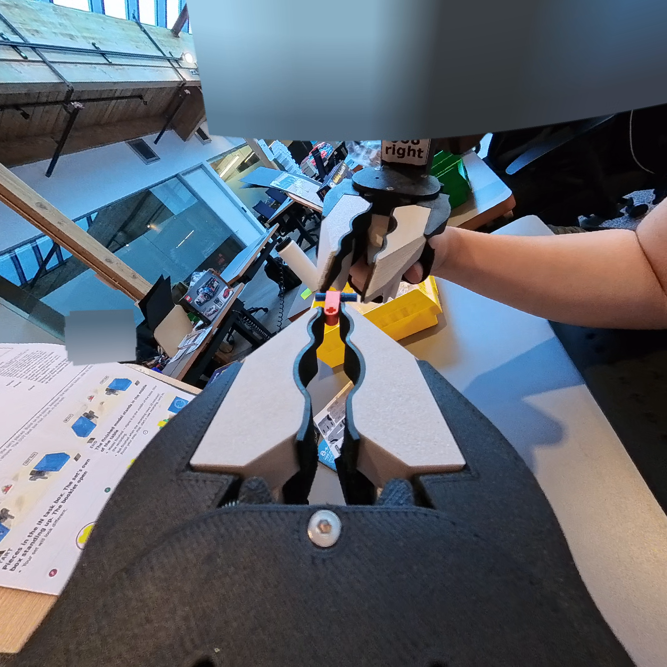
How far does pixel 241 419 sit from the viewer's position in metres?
0.076

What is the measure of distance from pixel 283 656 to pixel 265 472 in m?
0.032

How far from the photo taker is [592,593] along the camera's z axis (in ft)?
0.742

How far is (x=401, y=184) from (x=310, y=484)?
0.459m

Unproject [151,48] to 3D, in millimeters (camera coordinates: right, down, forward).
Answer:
(-2894, -4533, 4445)

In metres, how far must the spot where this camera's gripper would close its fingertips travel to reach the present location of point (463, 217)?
0.720

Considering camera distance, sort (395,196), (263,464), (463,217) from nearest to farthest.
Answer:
(263,464)
(395,196)
(463,217)

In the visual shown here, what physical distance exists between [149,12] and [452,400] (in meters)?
7.740

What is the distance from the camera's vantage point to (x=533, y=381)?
365 mm

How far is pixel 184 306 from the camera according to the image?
2.032 metres

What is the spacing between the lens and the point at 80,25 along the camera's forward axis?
3509 millimetres

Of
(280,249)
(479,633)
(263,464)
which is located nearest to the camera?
(479,633)

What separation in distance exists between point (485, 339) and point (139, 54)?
20.792 feet

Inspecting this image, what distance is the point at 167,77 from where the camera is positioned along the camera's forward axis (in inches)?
176.50

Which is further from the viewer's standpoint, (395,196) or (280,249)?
(280,249)

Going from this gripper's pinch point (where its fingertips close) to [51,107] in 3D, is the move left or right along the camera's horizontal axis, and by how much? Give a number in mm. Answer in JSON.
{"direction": "left", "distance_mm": 3615}

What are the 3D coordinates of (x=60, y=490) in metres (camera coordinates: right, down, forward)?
(-0.340, 0.195, 0.349)

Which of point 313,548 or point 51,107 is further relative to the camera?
point 51,107

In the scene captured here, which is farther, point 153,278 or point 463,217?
point 153,278

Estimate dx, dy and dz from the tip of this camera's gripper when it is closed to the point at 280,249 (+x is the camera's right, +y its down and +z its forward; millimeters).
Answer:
(-179, -273, 802)

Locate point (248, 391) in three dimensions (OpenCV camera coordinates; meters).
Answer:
(-0.026, 0.017, 0.084)

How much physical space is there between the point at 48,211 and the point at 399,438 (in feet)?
11.949

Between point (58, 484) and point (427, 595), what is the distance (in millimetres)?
496

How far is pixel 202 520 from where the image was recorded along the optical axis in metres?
0.052

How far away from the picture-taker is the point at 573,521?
259 mm

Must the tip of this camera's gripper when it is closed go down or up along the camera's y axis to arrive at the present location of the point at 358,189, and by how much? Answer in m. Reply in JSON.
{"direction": "up", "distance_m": 0.102}

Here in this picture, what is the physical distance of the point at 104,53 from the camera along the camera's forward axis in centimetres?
357.5
